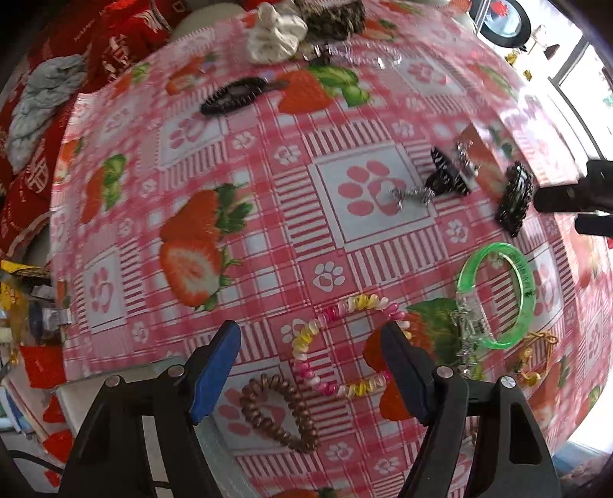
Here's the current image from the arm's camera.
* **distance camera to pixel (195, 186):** 166 mm.
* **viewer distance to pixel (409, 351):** 80 mm.
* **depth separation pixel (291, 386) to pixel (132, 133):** 58 mm.
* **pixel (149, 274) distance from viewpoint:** 157 mm.
